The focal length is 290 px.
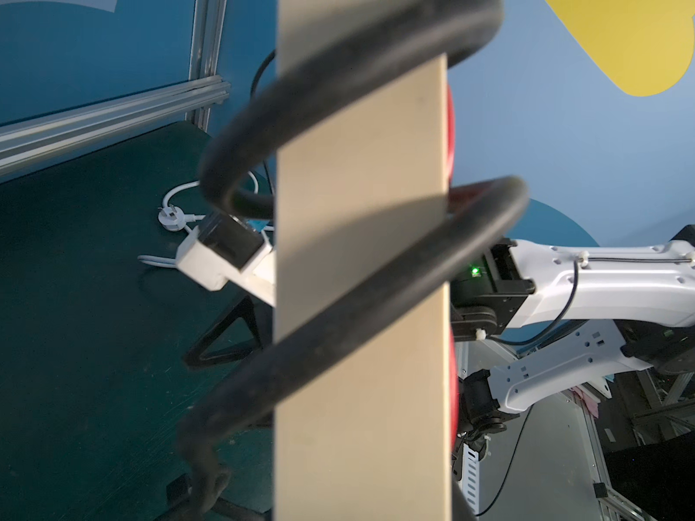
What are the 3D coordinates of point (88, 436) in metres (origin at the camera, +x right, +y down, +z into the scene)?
(-0.269, 0.172, 0.313)

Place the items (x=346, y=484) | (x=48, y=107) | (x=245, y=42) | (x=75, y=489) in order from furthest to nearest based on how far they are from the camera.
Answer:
(x=245, y=42)
(x=48, y=107)
(x=75, y=489)
(x=346, y=484)

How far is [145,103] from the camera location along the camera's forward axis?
1.651 feet

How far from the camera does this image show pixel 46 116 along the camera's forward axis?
414 mm

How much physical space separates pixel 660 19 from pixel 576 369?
0.47m

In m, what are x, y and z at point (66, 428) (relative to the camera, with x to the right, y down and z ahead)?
(-0.286, 0.161, 0.308)

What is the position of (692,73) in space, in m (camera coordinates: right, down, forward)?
(0.507, -0.257, 0.413)

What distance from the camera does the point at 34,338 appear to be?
33.9 centimetres

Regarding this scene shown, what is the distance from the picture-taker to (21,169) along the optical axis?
423mm

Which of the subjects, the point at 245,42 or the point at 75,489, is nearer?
the point at 75,489

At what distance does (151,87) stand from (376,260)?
639mm

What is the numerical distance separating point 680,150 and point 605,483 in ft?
2.44

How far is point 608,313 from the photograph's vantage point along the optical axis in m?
0.25

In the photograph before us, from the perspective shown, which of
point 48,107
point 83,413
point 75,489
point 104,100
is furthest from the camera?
point 104,100

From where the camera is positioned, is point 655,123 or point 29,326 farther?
point 655,123

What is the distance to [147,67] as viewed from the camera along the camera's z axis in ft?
1.67

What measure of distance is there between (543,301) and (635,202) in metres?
0.50

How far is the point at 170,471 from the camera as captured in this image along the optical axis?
324 mm

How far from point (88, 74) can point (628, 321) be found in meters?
0.75

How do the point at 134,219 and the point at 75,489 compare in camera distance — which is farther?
the point at 134,219

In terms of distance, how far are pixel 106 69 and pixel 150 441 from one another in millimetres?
475

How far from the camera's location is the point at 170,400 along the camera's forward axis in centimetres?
36.2

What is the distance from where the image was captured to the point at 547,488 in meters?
0.57
